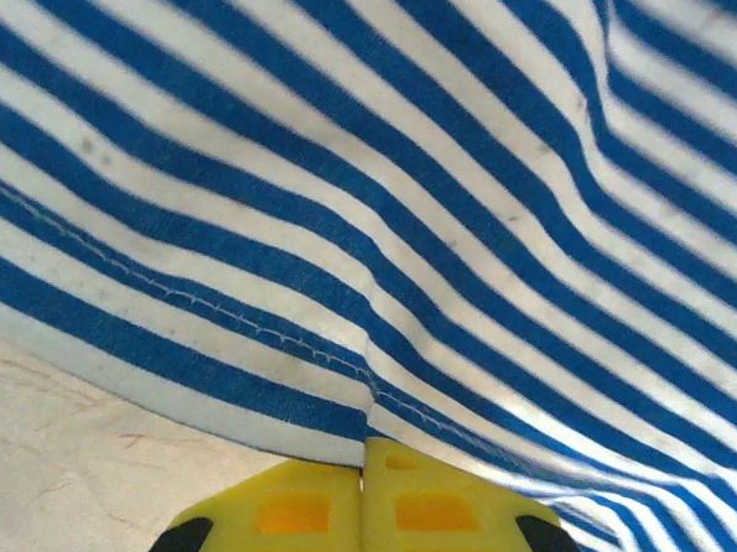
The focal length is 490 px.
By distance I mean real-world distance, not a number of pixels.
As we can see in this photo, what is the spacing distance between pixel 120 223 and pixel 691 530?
0.566 feet

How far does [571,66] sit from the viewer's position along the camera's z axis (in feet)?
0.316

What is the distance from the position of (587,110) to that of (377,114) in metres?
0.044

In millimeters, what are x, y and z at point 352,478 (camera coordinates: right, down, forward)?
(-2, 31, 73)

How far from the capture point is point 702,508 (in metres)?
0.139

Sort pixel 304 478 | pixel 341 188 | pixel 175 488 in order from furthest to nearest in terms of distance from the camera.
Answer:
1. pixel 175 488
2. pixel 341 188
3. pixel 304 478

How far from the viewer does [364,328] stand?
108 millimetres

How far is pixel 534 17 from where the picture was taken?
0.297 feet

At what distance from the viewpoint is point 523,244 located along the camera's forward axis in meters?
0.111

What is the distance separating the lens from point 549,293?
0.115 metres

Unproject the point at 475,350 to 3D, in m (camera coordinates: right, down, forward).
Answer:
(0.025, 0.018, 0.117)

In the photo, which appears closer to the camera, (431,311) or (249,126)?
(249,126)

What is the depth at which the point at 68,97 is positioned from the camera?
0.085m

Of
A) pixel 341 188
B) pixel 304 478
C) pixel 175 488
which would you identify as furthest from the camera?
pixel 175 488

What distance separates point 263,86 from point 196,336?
1.95 inches

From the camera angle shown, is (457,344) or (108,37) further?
(457,344)

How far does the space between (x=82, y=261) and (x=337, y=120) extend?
2.23 inches

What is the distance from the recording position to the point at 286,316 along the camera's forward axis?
4.04 inches

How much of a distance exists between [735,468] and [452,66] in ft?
0.440

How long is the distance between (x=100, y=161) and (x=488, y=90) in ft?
0.248

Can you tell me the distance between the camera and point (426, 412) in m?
0.118

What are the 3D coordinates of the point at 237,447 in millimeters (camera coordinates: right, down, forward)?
(-33, 43, 120)

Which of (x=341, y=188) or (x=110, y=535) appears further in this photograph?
(x=110, y=535)
